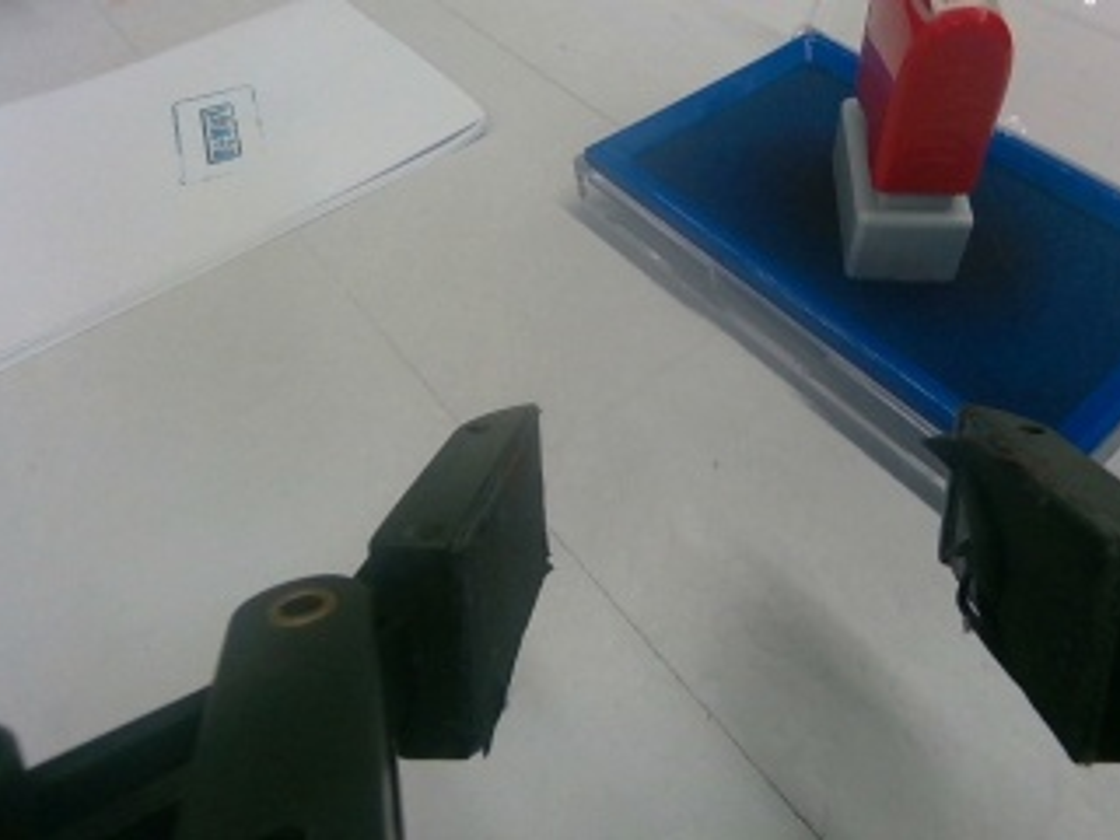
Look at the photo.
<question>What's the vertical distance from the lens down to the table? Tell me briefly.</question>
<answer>The lens's height over the table is 13.5 centimeters.</answer>
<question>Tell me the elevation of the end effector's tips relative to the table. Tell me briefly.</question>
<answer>To bring its tips level with the table, the hand must descend 3.8 centimeters.</answer>
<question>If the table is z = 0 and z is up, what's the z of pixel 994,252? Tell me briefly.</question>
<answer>Relative to the table, the height of pixel 994,252 is 1.6 centimeters.</answer>
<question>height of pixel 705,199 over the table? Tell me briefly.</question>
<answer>Relative to the table, the height of pixel 705,199 is 1.5 centimeters.</answer>
